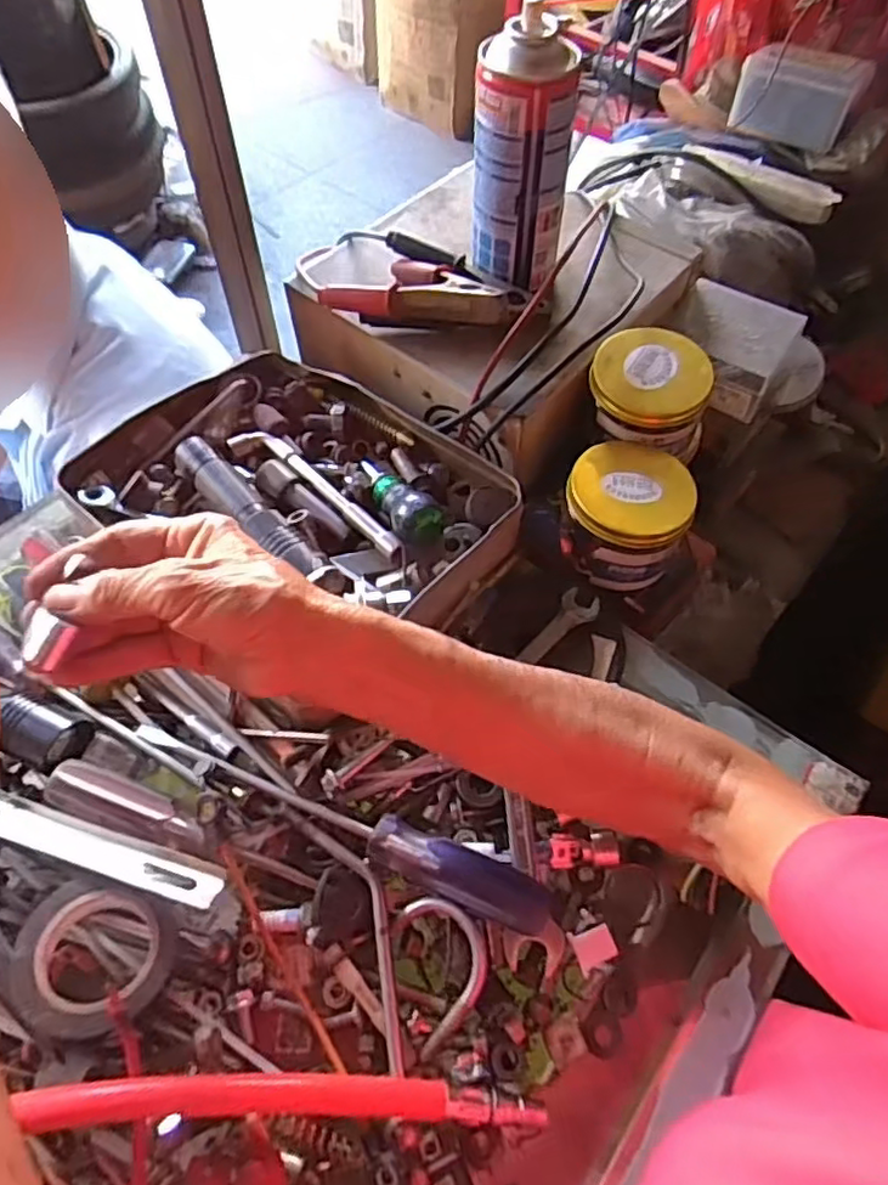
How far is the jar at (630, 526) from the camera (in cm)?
48.9
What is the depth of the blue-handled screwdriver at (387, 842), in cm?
37.3
